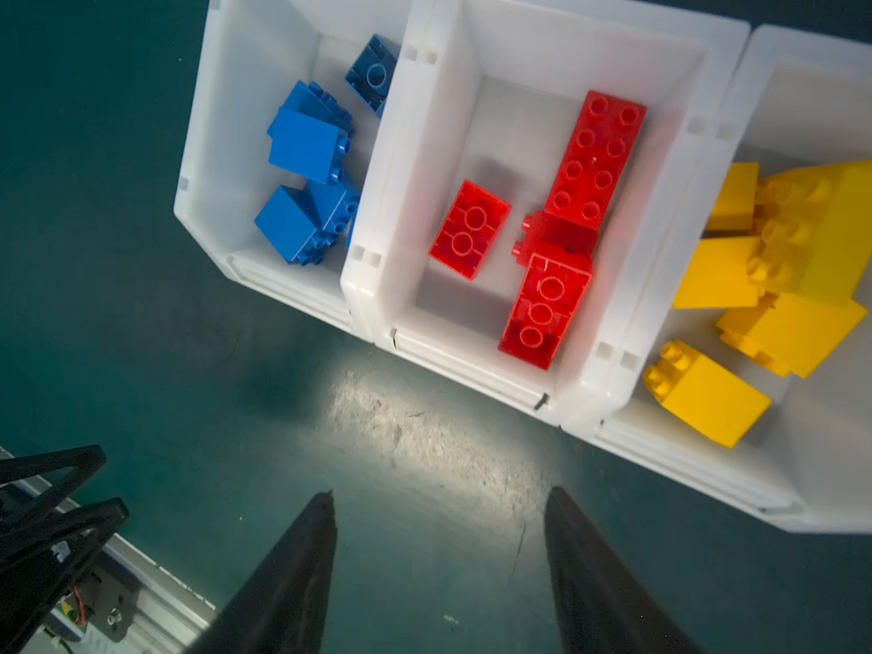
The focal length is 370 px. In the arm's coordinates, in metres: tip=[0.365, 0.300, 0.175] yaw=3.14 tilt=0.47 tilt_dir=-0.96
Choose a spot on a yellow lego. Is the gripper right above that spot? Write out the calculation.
Yellow lego: at (700, 391)
Going straight down, the gripper lands at: (485, 380)
Gap right in the picture ≈ 0.108 m
Gap up in the picture ≈ 0.001 m
Picture right, in the arm's axes = (cos(yaw), sin(yaw)) = (cos(3.14), sin(3.14)) = (-1.000, 0.002)
Picture up, in the arm's axes = (-sin(yaw), cos(yaw)) = (-0.002, -1.000)
Move = gap right × picture right + gap up × picture up = 0.108 × (-1.000, 0.002) + 0.001 × (-0.002, -1.000) = (-0.108, -0.001) m
Goal = tip + move = (0.365, 0.300) + (-0.108, -0.001) = (0.257, 0.299) m
Length of the move = √((-0.108)² + (-0.001)²) = 0.108 m
Lined up (within 0.02 m)? 0.108 ≥ 0.02, so no
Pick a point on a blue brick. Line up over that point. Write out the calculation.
Blue brick: at (369, 76)
Going straight down, the gripper lands at: (485, 380)
Gap right in the picture ≈ -0.075 m
Gap up in the picture ≈ 0.172 m
Picture right, in the arm's axes = (cos(yaw), sin(yaw)) = (cos(3.14), sin(3.14)) = (-1.000, 0.002)
Picture up, in the arm's axes = (-sin(yaw), cos(yaw)) = (-0.002, -1.000)
Move = gap right × picture right + gap up × picture up = -0.075 × (-1.000, 0.002) + 0.172 × (-0.002, -1.000) = (0.075, -0.172) m
Goal = tip + move = (0.365, 0.300) + (0.075, -0.172) = (0.440, 0.128) m
Length of the move = √(0.075² + (-0.172)²) = 0.188 m
Lined up to begin with (within 0.02 m)? 0.188 ≥ 0.02, so no
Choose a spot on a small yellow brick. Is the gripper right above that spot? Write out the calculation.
Small yellow brick: at (714, 287)
Going straight down, the gripper lands at: (485, 380)
Gap right in the picture ≈ 0.111 m
Gap up in the picture ≈ 0.051 m
Picture right, in the arm's axes = (cos(yaw), sin(yaw)) = (cos(3.14), sin(3.14)) = (-1.000, 0.002)
Picture up, in the arm's axes = (-sin(yaw), cos(yaw)) = (-0.002, -1.000)
Move = gap right × picture right + gap up × picture up = 0.111 × (-1.000, 0.002) + 0.051 × (-0.002, -1.000) = (-0.111, -0.051) m
Goal = tip + move = (0.365, 0.300) + (-0.111, -0.051) = (0.254, 0.249) m
Length of the move = √((-0.111)² + (-0.051)²) = 0.122 m
Lined up (within 0.02 m)? 0.122 ≥ 0.02, so no
